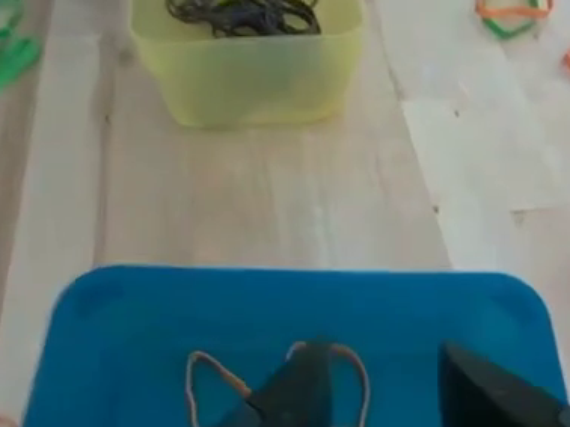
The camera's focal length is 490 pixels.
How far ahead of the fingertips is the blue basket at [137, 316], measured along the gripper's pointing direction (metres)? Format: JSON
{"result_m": 0.089}
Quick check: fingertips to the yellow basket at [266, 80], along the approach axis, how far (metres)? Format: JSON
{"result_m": 0.203}
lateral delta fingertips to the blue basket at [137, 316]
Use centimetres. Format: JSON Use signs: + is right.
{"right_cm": -9.7}
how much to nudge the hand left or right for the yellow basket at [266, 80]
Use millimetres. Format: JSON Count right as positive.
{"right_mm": -55}
